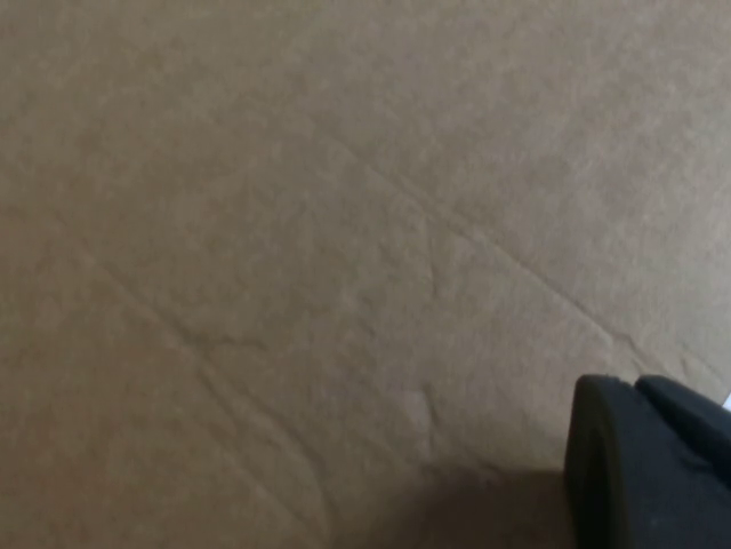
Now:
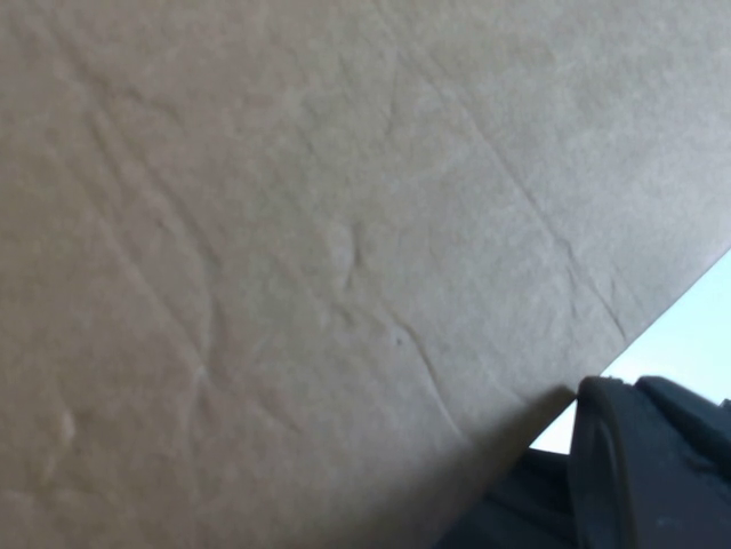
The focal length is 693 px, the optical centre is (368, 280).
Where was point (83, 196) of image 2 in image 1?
[209, 438]
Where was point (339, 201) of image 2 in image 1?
[407, 371]
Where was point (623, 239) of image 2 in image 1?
[682, 315]
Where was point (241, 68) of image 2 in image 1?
[302, 285]
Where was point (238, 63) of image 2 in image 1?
[298, 283]
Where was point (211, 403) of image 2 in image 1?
out of view
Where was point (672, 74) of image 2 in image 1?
[694, 133]
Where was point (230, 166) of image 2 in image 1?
[311, 373]
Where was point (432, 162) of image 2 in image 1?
[479, 307]
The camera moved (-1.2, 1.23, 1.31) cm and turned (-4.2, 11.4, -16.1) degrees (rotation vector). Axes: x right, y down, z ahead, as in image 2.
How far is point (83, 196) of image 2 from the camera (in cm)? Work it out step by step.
In image 1: (209, 438)
Lens distortion: small
Without the rotation = (209, 438) rotated by (4.2, -11.4, 16.1) degrees = (25, 322)
Disparity in y = 322 - 196 = 126 px
Pixels from centre = 322 - 280 = 42 px
Depth = (focal length * move down - pixels from centre * move ahead) / disparity = (693 * 1.23 - 42 * 1.31) / 126 = (852.39 - 55.02) / 126 = 797.37 / 126 = 6.3 cm
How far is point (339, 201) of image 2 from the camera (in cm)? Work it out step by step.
In image 1: (407, 371)
Lens distortion: small
Without the rotation = (407, 371) rotated by (4.2, -11.4, 16.1) degrees = (250, 309)
Disparity in y = 309 - 201 = 108 px
Pixels from centre = 309 - 280 = 29 px
Depth = (focal length * move down - pixels from centre * move ahead) / disparity = (693 * 1.23 - 29 * 1.31) / 108 = (852.39 - 37.99) / 108 = 814.4 / 108 = 7.5 cm
